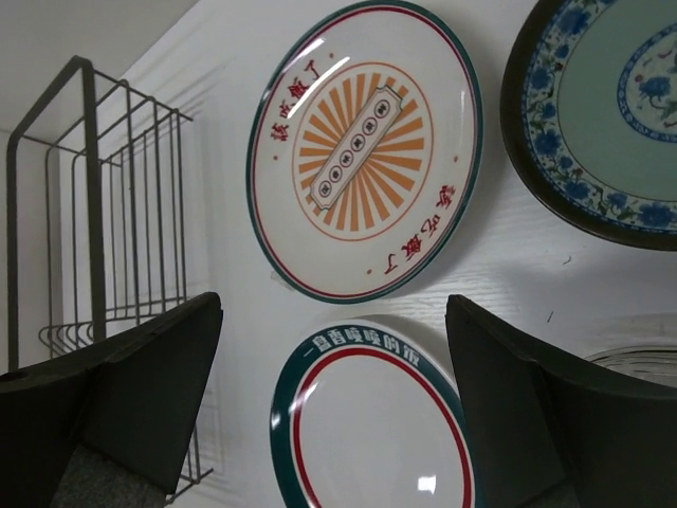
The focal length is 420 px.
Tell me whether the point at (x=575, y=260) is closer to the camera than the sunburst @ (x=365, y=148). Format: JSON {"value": true}
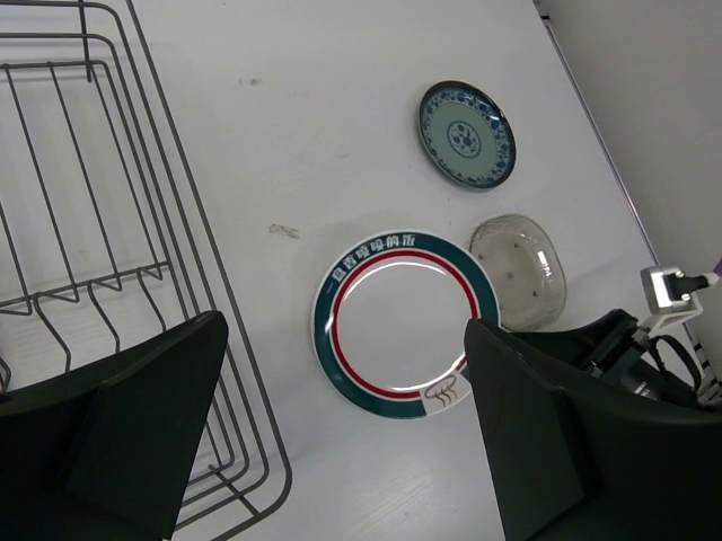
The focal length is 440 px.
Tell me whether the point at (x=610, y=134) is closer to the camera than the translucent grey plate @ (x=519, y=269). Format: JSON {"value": false}
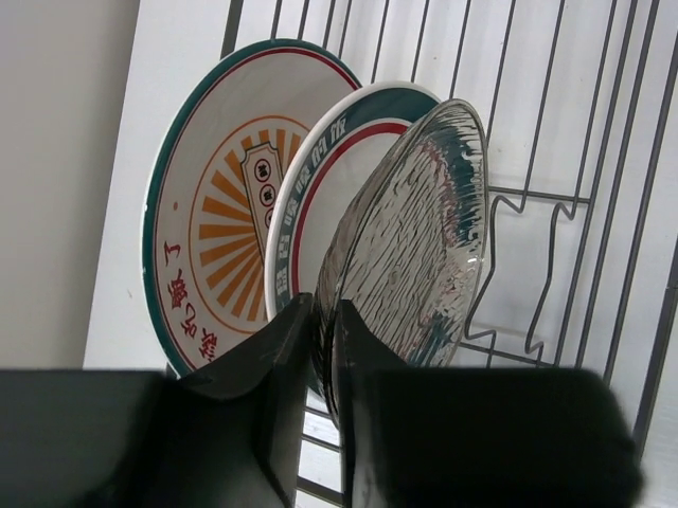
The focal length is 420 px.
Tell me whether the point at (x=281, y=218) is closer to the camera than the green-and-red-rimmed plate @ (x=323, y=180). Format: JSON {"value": true}
